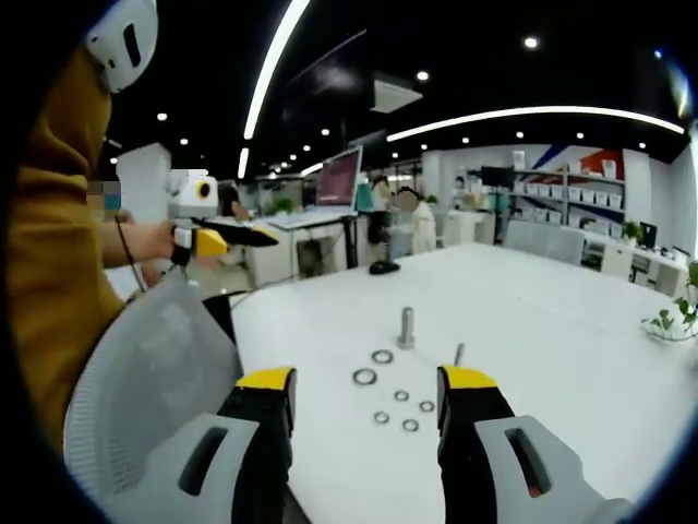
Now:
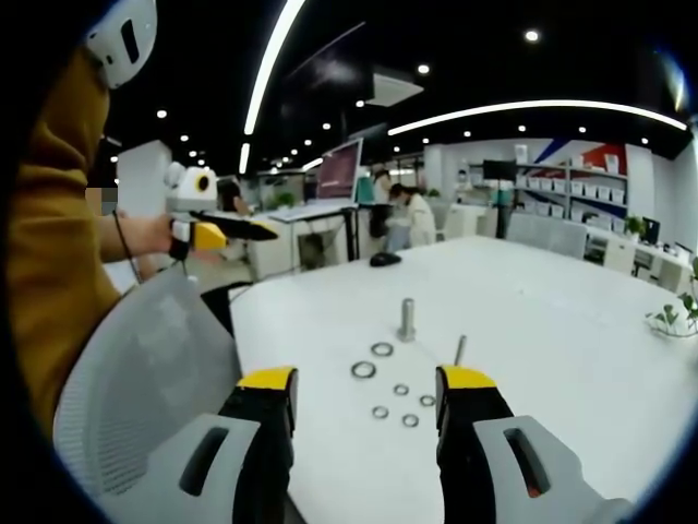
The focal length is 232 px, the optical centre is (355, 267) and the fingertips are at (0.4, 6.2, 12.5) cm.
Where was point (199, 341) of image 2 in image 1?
[201, 346]
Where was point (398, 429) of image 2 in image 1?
[399, 434]
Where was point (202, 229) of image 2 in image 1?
[203, 236]
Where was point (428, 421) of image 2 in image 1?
[427, 426]
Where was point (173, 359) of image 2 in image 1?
[175, 364]
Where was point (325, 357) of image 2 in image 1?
[326, 364]
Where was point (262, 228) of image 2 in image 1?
[262, 235]
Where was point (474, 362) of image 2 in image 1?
[474, 365]
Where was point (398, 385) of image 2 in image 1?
[398, 392]
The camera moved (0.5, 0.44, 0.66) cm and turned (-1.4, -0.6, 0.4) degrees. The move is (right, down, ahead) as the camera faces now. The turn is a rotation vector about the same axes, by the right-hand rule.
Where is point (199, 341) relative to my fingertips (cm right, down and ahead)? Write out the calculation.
In image 1: (201, 346)
Lens distortion: too large to triangulate
Depth ≈ 26.1 cm
Right of the camera ≈ -22.2 cm
Down from the camera ≈ 10.4 cm
Offset = (right, down, depth) − fingertips = (-22.2, 10.4, 26.1) − (0.4, 6.2, 12.5) = (-22.6, 4.2, 13.6) cm
Is that point where the fingertips would close? no
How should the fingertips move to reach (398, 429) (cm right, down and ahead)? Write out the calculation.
In image 1: (399, 434)
Lens distortion: too large to triangulate
Depth ≈ 19.1 cm
Right of the camera ≈ 4.3 cm
Down from the camera ≈ 16.4 cm
Offset = (right, down, depth) − fingertips = (4.3, 16.4, 19.1) − (0.4, 6.2, 12.5) = (3.9, 10.2, 6.6) cm
Is that point where the fingertips would close? no
